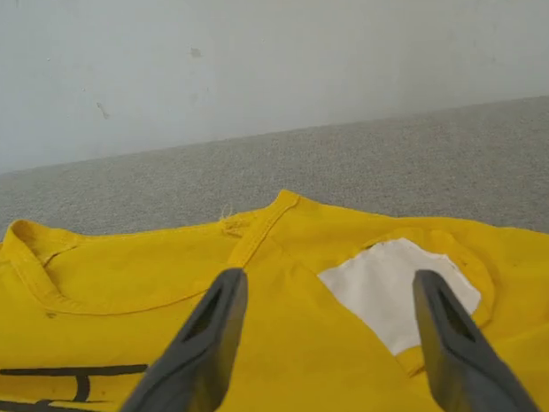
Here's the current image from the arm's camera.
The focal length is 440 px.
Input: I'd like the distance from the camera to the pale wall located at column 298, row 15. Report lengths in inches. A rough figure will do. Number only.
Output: 17
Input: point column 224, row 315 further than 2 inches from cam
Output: Yes.
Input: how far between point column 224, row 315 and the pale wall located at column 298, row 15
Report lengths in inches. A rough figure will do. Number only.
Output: 16
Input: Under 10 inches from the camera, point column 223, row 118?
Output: No.
